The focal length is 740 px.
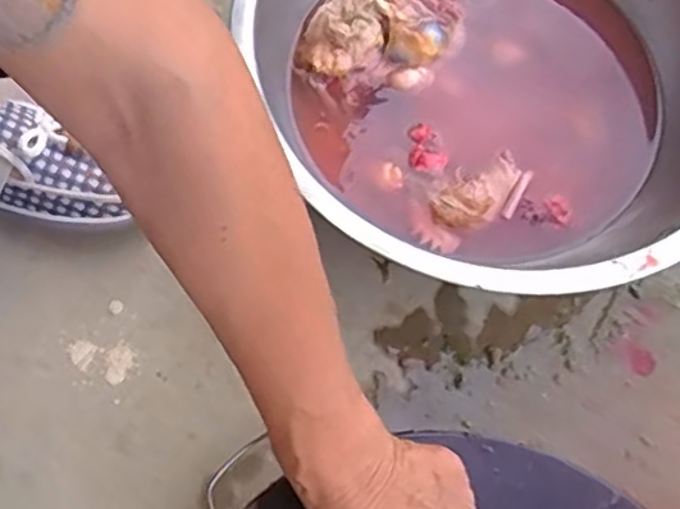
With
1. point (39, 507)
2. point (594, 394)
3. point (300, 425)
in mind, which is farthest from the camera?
point (594, 394)

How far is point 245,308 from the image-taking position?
0.323 metres

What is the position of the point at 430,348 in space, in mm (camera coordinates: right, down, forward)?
(61, 68, 548)

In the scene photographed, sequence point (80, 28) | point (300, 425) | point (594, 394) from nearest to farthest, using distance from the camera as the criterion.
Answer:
point (80, 28)
point (300, 425)
point (594, 394)

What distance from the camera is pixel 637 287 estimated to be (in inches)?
22.97

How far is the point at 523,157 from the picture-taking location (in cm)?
58.3

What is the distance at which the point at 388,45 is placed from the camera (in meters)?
0.582

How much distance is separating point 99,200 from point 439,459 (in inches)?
10.99

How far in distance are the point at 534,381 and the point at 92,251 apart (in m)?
0.334

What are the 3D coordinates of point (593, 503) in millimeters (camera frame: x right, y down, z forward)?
(152, 156, 488)

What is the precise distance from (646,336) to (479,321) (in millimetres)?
122

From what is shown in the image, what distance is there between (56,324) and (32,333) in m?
0.019

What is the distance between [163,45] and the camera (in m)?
0.253

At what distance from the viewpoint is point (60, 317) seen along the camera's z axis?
51.2 centimetres

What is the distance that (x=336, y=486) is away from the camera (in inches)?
14.88

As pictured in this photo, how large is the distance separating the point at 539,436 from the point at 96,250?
1.122 feet

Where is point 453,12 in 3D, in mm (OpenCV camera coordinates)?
(84, -191, 607)

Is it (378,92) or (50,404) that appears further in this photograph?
(378,92)

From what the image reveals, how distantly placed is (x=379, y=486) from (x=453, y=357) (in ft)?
0.574

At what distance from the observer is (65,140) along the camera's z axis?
1.611 feet

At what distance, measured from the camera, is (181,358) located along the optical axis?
51.8 cm

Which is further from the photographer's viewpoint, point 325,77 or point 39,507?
point 325,77
